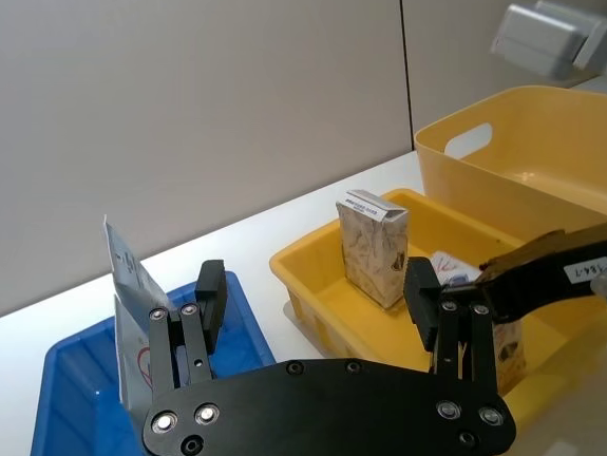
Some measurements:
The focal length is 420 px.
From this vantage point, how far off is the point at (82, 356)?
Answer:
39.5 cm.
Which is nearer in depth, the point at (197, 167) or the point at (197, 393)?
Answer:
The point at (197, 393).
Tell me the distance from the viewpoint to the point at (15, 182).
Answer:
47.4 cm.
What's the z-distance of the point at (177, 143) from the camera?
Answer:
54.2 cm.
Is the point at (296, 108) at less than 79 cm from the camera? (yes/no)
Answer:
Yes.
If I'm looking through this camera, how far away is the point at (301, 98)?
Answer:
59.3 cm.
